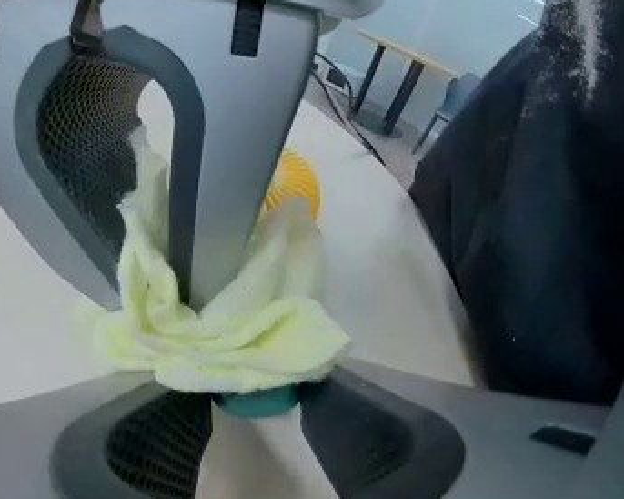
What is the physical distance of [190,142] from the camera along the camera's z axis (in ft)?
0.227

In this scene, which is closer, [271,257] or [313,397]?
[313,397]

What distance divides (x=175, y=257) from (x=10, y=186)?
0.211 feet

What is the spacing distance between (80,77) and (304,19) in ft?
0.235

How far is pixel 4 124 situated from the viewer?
0.143 ft

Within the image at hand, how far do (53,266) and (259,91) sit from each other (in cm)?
9.9

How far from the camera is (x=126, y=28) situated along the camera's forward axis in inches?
1.81

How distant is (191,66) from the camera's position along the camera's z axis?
5.7cm

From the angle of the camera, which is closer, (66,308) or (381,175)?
(66,308)

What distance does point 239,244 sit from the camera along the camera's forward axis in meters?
0.093

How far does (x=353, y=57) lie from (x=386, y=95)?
27.74 inches

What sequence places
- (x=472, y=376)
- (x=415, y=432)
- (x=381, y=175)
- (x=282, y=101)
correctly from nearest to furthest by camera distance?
(x=415, y=432) < (x=282, y=101) < (x=472, y=376) < (x=381, y=175)

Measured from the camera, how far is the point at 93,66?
0.059 metres

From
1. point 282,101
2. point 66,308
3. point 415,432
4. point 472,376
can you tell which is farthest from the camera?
point 472,376

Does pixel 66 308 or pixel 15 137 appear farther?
pixel 66 308

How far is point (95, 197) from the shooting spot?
0.080 metres

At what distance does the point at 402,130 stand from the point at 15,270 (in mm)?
3009

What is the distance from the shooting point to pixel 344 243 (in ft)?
0.653

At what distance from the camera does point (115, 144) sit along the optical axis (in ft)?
0.281

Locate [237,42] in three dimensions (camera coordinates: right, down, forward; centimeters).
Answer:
(-1.8, -5.5, 5.9)

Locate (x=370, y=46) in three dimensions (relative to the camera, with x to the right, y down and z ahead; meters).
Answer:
(0.755, -2.251, 2.678)

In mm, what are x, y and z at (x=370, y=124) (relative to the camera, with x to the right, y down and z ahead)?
(544, -1083, 2312)

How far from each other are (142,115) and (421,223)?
0.937 feet
